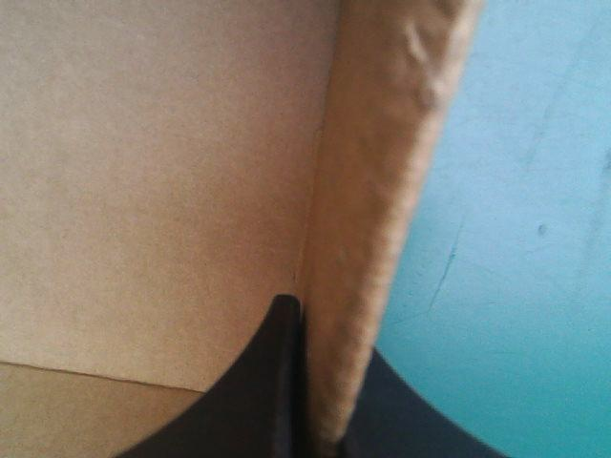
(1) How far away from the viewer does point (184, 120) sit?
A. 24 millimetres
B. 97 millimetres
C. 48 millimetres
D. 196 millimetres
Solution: D
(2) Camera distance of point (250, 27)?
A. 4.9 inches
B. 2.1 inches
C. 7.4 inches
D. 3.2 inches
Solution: C
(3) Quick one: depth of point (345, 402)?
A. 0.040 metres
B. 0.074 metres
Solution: B
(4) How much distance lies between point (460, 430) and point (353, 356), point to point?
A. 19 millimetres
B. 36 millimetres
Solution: A
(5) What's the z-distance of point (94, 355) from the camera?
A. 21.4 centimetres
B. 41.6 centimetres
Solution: A
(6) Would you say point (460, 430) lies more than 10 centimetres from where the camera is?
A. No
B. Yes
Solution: A
